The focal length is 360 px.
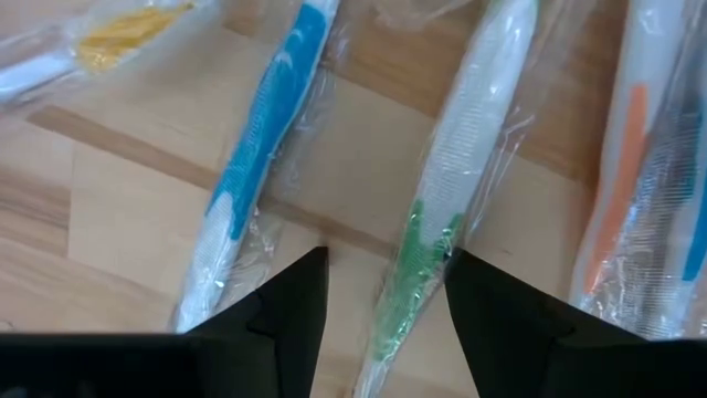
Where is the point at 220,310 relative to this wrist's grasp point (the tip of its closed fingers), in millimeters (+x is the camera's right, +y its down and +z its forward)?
(-53, 16, 3)

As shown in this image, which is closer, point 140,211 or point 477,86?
point 477,86

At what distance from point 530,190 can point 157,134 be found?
0.10m

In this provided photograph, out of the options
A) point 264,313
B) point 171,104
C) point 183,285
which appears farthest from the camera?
point 183,285

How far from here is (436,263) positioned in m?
0.10

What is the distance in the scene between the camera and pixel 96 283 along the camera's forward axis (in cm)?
11.4

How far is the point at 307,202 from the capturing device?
98 mm

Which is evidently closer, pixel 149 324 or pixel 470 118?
pixel 470 118

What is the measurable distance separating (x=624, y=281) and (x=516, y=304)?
1.79 inches

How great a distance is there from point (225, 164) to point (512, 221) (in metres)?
0.08

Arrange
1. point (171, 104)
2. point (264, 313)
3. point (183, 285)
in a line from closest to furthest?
point (264, 313) < point (171, 104) < point (183, 285)

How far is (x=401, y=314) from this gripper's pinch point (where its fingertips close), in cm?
1.8

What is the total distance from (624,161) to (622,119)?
11 millimetres

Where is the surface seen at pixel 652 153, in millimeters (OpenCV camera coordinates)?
(68, -11, 81)

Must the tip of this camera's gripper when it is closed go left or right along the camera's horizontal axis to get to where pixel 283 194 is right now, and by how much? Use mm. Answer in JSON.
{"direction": "left", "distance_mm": 30}

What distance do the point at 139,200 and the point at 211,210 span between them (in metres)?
0.02

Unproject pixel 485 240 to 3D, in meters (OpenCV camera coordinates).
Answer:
(0.037, 0.011, 0.100)

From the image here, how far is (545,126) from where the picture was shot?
3.35 inches

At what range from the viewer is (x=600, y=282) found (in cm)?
9.7

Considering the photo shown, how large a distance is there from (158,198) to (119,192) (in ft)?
0.04

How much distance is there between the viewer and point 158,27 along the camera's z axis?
77 mm

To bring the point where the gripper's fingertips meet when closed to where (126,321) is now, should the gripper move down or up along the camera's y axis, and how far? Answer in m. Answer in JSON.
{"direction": "down", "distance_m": 0.023}

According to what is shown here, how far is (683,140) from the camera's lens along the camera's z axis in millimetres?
80

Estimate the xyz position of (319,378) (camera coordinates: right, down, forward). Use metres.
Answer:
(-0.012, 0.064, 0.129)

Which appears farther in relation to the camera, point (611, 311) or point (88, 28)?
point (611, 311)

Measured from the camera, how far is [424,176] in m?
0.09

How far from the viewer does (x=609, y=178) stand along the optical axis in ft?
0.28
